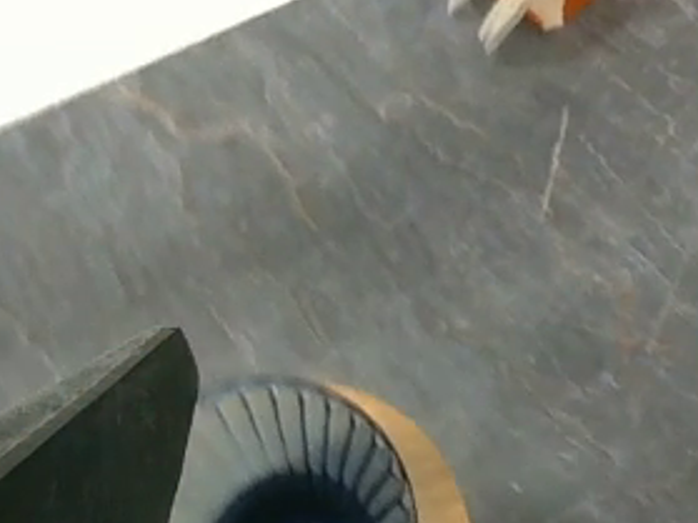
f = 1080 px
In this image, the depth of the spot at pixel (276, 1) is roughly 187 millimeters.
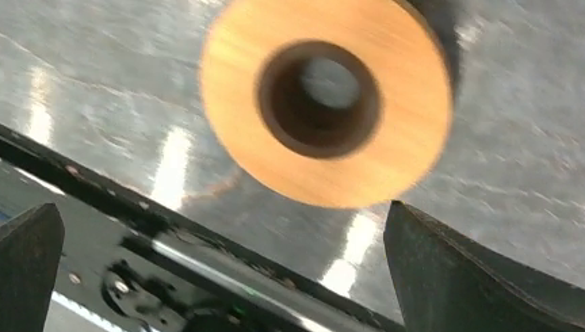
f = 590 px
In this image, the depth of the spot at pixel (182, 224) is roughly 398 millimeters.
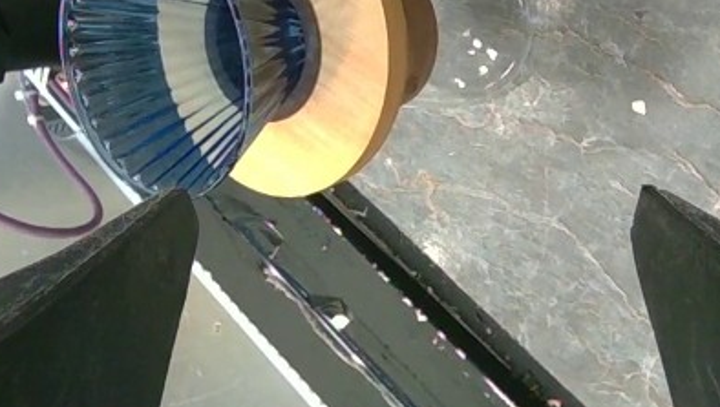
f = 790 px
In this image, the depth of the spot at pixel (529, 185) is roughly 407 millimeters.
